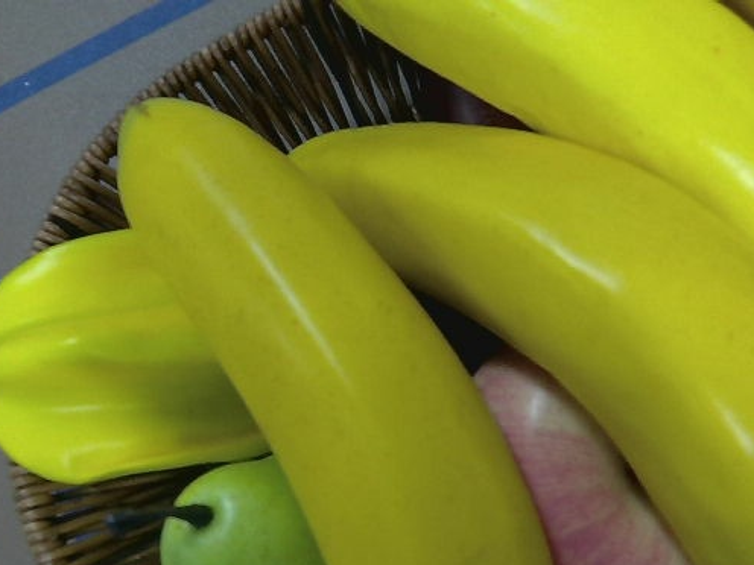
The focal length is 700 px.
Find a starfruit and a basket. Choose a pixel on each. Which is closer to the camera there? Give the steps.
Starfruit: pixel (99, 383), depth ≈ 16.7 cm
Basket: pixel (298, 72), depth ≈ 22.4 cm
Comparison: 16.7 < 22.4
Closer to the camera: starfruit
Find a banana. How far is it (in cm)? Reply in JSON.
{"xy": [572, 251], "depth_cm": 12.0}
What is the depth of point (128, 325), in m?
0.16
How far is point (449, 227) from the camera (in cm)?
13.3
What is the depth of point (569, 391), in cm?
13.3
